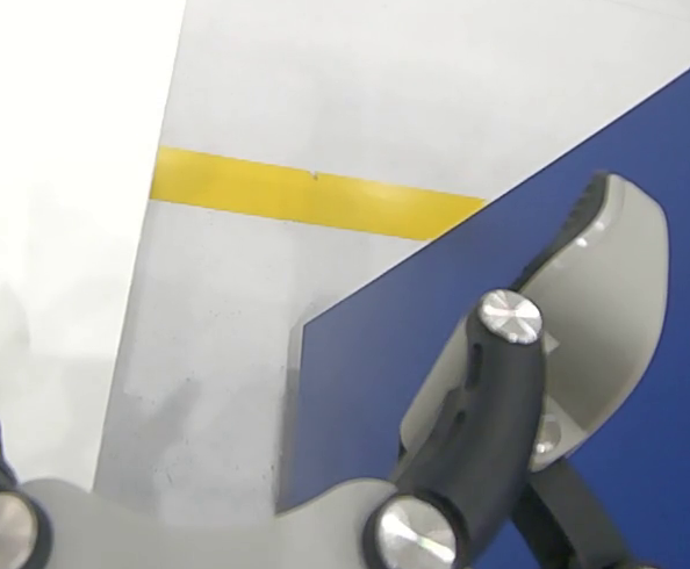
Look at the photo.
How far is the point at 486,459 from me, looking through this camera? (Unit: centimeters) 8.0 cm.
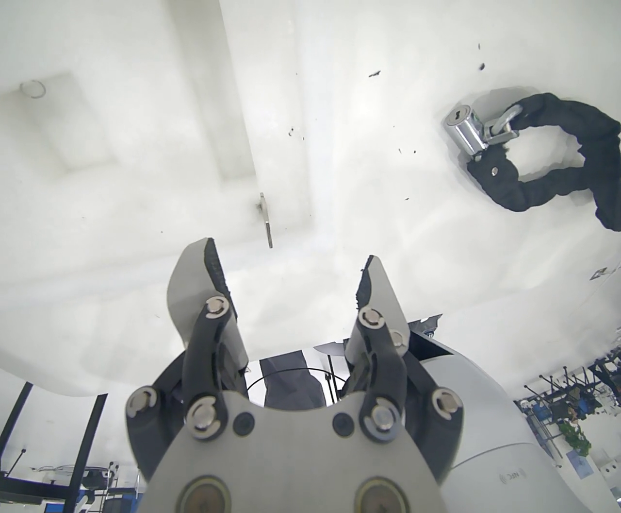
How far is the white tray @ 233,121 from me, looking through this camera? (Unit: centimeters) 13.5 cm.
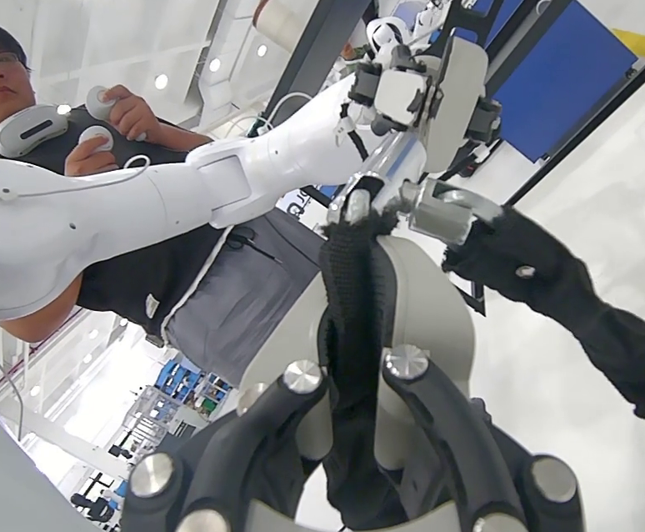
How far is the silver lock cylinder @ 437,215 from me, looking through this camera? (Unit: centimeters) 11.8 cm.
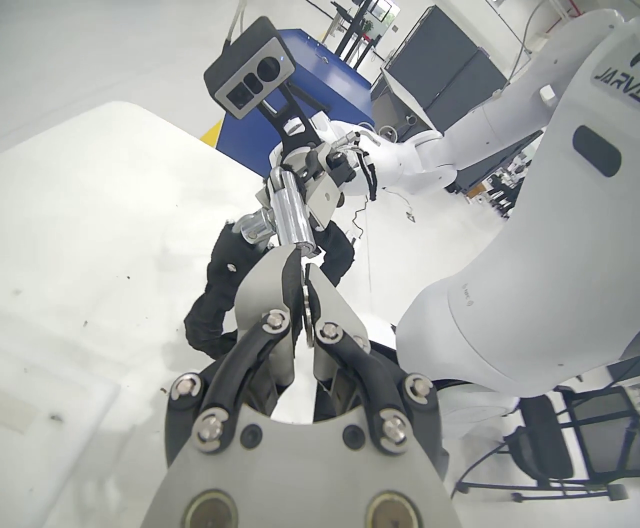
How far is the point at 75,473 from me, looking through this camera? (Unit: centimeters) 20.2 cm.
